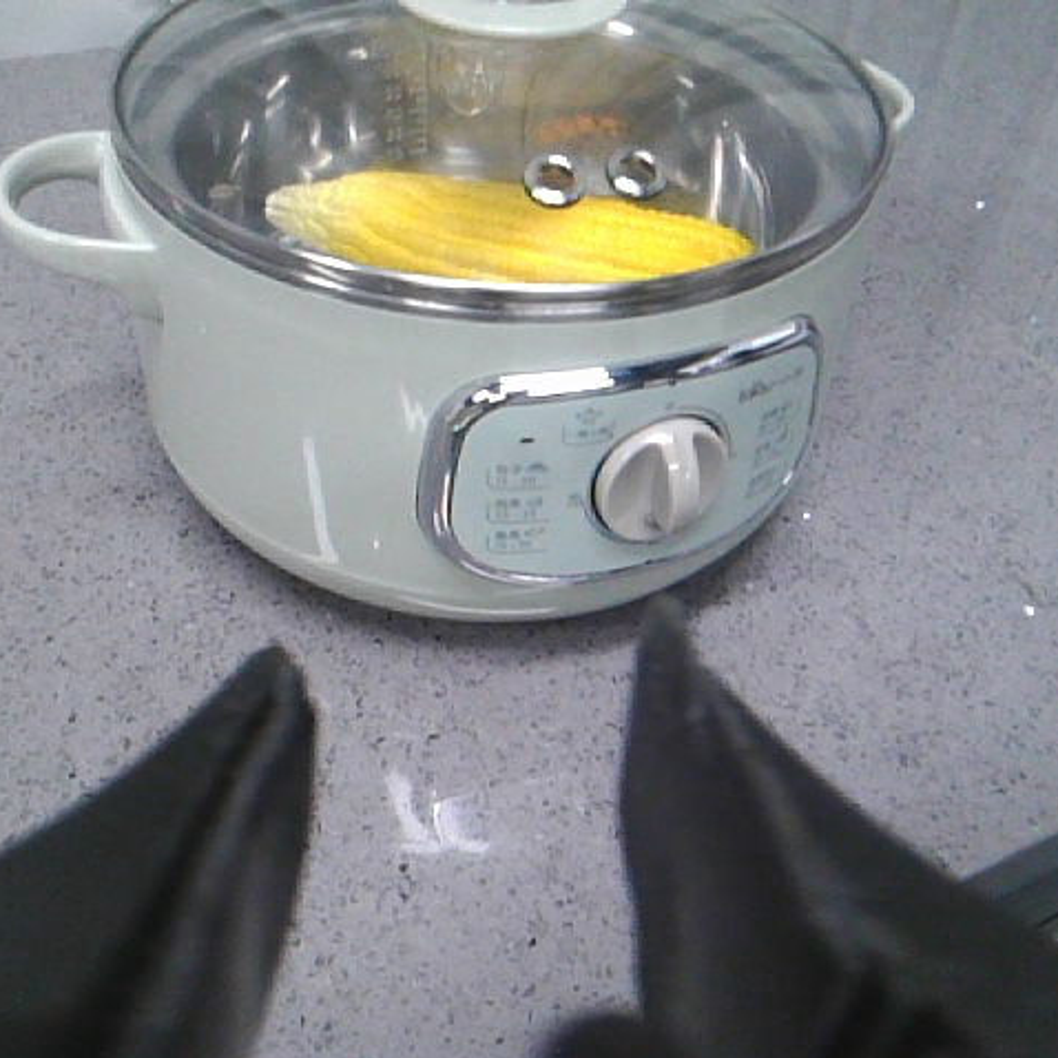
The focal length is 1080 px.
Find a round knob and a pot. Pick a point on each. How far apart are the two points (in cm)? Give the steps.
Round knob: at (658, 481), depth ≈ 28.4 cm
Pot: at (441, 441), depth ≈ 27.8 cm
Gap across the image ≈ 5.7 cm
Depth gap = 28.4 - 27.8 = 0.6 cm
Total distance = sqrt(gap across the image^2 + depth gap^2) = sqrt(5.7^2 + 0.6^2) = 5.7 cm
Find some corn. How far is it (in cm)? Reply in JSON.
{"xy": [408, 222], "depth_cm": 37.5}
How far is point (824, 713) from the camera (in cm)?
33.9
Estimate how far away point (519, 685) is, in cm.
34.2
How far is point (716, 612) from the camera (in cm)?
36.7
